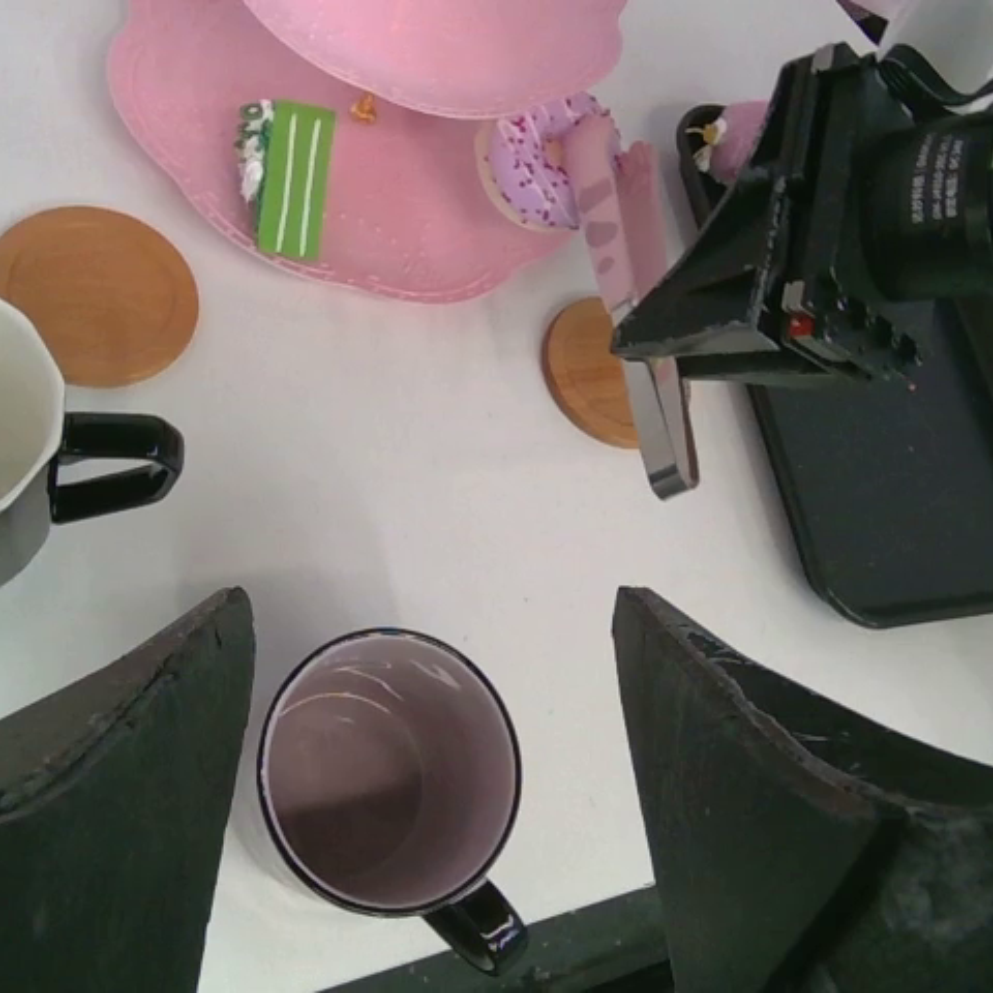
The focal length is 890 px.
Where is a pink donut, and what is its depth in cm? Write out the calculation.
Position in the image: (526, 181)
Opposite edges: (543, 106), (543, 228)
Apparent span = 228 − 106 = 122 px
Physical span ≈ 5.3 cm
Depth = focal length × physical span ÷ apparent span = 890 × 5.3 ÷ 122 = 38.7 cm
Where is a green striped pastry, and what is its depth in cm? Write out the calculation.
Position in the image: (301, 139)
Opposite edges: (283, 255), (302, 105)
Apparent span = √((302 − 283)² + (255 − 105)²) = 151 px
Physical span ≈ 6.9 cm
Depth = focal length × physical span ÷ apparent span = 890 × 6.9 ÷ 151 = 40.7 cm
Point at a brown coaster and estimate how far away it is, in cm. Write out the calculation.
Position in the image: (87, 269)
Opposite edges: (33, 215), (167, 365)
Apparent span = √((167 − 33)² + (365 − 215)²) = 201 px
Physical span ≈ 9.1 cm
Depth = focal length × physical span ÷ apparent span = 890 × 9.1 ÷ 201 = 40.3 cm
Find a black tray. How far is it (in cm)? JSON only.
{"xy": [934, 497], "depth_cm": 54.0}
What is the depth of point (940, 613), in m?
0.484
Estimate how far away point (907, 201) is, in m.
0.273
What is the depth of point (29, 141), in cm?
41.1
